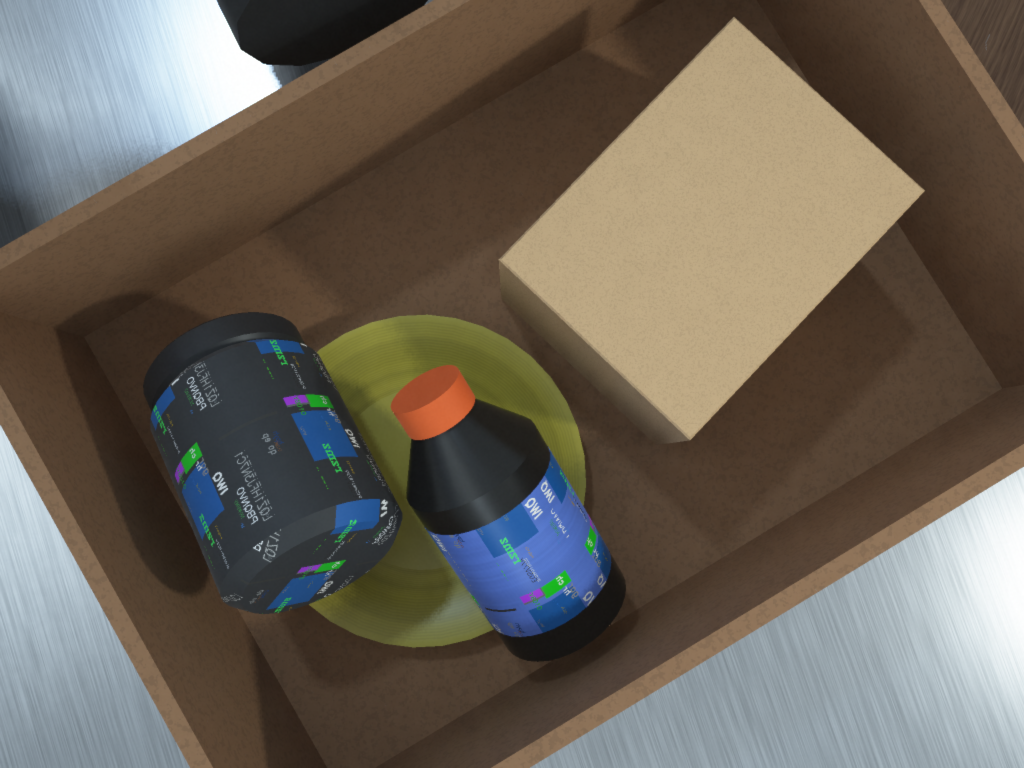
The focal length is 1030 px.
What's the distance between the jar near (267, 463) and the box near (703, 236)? around 18.8 cm
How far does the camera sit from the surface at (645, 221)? around 40.1 cm
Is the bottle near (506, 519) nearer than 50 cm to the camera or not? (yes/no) yes
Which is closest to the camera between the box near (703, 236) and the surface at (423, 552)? the box near (703, 236)
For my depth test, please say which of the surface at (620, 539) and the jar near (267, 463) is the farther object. the surface at (620, 539)
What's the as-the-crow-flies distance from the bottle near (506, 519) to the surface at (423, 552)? around 10.7 cm
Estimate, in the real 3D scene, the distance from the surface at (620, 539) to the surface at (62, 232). around 27.5 cm
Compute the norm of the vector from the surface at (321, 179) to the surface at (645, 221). around 16.1 cm
